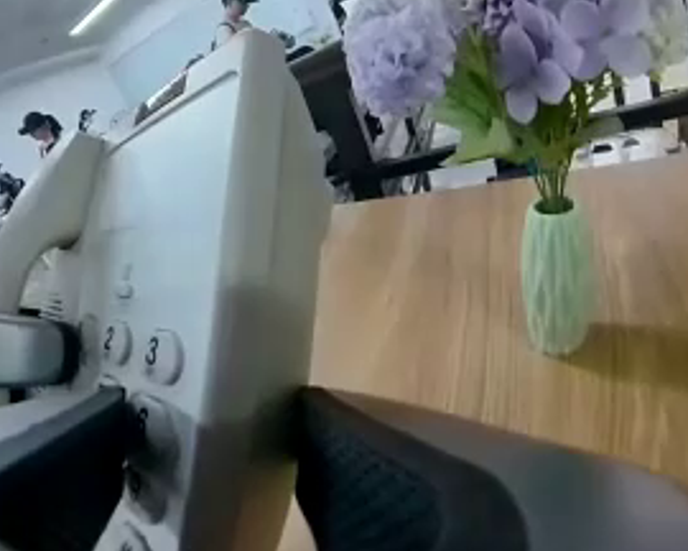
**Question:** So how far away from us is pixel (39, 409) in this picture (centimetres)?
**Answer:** It's 6.8 centimetres away.

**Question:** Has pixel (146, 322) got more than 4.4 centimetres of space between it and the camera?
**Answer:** Yes.

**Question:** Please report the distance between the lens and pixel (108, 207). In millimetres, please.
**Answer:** Estimated at 101 millimetres.

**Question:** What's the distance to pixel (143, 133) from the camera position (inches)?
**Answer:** 3.8 inches from the camera.

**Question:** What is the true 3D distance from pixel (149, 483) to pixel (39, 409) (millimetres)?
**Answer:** Roughly 35 millimetres in a straight line.

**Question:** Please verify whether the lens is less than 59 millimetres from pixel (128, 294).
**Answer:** No.

